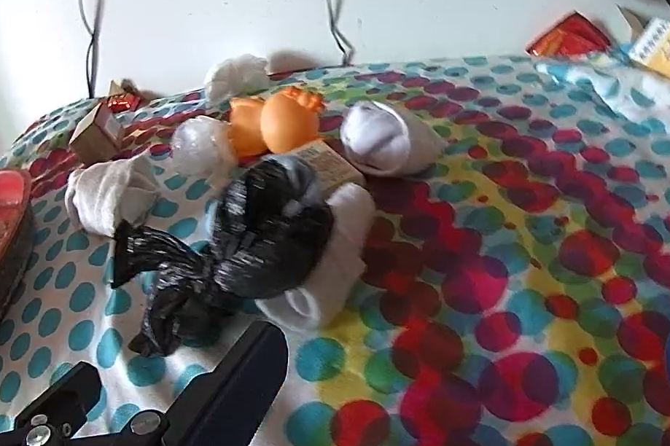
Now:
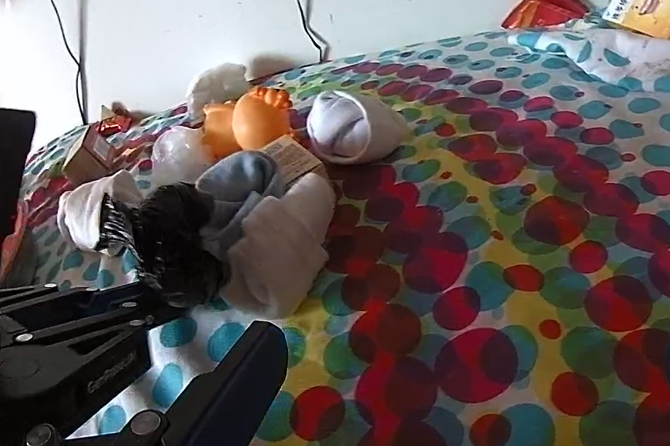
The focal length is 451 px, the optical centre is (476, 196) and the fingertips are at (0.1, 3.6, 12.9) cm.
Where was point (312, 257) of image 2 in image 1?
[351, 270]
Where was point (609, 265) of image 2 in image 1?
[638, 300]
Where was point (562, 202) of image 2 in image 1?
[594, 236]
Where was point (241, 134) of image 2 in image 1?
[269, 133]
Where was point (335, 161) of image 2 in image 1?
[368, 172]
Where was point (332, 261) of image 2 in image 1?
[368, 274]
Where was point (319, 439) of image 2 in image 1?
out of view
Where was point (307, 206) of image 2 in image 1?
[348, 218]
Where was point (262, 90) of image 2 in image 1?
[296, 90]
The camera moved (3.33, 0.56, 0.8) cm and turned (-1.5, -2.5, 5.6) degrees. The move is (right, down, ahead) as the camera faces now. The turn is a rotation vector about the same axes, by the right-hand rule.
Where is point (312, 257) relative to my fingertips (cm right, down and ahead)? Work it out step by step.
In image 1: (351, 270)
Lens distortion: too large to triangulate
Depth ~ 20.8 cm
Right of the camera ~ -8.0 cm
Down from the camera ~ 3.0 cm
Offset = (right, down, depth) - fingertips = (-8.0, 3.0, 20.8) - (0.1, 3.6, 12.9) = (-8.1, -0.6, 7.9) cm
Between the fingers? no
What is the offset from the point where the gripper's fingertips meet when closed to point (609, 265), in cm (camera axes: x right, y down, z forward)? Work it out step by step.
In image 1: (638, 300)
Lens distortion: too large to triangulate
Depth ~ 20.0 cm
Right of the camera ~ 6.2 cm
Down from the camera ~ 3.2 cm
Offset = (right, down, depth) - fingertips = (6.2, 3.2, 20.0) - (0.1, 3.6, 12.9) = (6.1, -0.4, 7.1) cm
Between the fingers? no
